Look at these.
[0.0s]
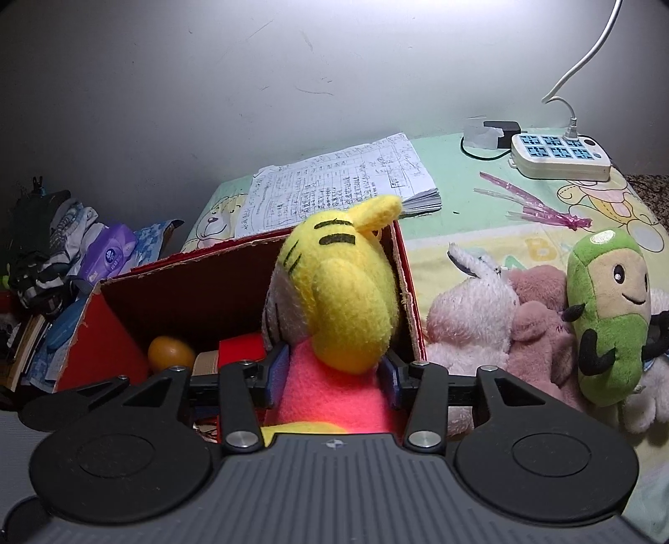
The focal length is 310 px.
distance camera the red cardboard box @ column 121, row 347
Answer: 26.9 centimetres
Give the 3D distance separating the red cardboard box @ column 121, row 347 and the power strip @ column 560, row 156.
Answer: 63.0 centimetres
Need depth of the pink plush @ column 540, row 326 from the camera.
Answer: 18.3 centimetres
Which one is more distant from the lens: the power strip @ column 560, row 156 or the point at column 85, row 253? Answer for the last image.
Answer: The point at column 85, row 253
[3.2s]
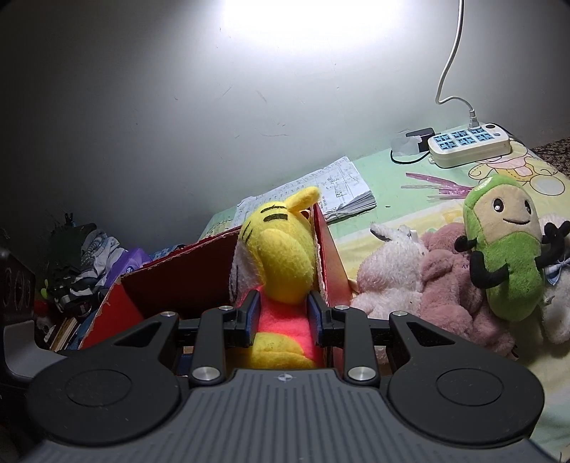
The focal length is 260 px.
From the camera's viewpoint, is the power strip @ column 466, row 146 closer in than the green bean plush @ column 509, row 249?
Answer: Nope
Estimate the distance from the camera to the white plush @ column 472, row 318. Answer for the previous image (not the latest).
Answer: 20.4 centimetres
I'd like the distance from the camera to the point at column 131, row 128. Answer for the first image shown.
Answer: 51.8 centimetres
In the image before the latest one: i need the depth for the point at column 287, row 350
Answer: 12.7 centimetres
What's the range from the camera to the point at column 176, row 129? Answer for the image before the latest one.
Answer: 53.2 centimetres
